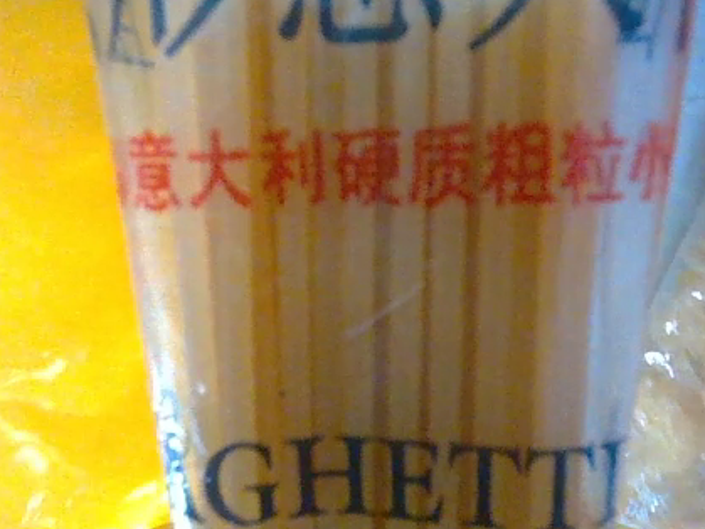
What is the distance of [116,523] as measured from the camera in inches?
5.35

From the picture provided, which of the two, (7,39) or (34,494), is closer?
(7,39)

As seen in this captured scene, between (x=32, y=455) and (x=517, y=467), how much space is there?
10.9 centimetres

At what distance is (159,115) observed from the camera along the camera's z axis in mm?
50

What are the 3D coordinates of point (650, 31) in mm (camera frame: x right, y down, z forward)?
(21, -16, 46)

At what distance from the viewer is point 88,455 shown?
0.431 feet

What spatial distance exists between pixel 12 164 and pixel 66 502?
0.222 ft

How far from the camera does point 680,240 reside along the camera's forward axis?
0.417 feet

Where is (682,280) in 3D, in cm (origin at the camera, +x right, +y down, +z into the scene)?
(6.4, 0.3, 12.5)

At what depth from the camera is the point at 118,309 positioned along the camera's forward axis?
0.407 ft

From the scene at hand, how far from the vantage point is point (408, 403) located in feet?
0.179

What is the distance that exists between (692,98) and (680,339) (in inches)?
1.78

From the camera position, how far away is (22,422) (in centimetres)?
12.7

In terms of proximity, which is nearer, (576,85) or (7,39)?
(576,85)

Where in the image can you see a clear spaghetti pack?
(396, 288)

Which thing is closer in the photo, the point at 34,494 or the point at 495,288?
the point at 495,288

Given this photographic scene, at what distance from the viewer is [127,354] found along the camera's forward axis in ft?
0.418
